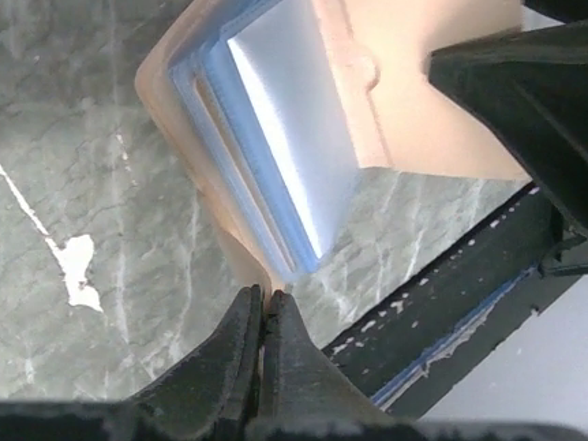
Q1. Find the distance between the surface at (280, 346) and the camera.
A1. about 10.3 cm

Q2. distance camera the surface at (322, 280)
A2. about 28.7 cm

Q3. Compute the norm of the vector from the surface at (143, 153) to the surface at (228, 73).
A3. about 5.7 cm

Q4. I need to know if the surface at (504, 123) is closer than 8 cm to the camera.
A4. no

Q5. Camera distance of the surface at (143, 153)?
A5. about 20.5 cm

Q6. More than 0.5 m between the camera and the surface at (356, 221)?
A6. no

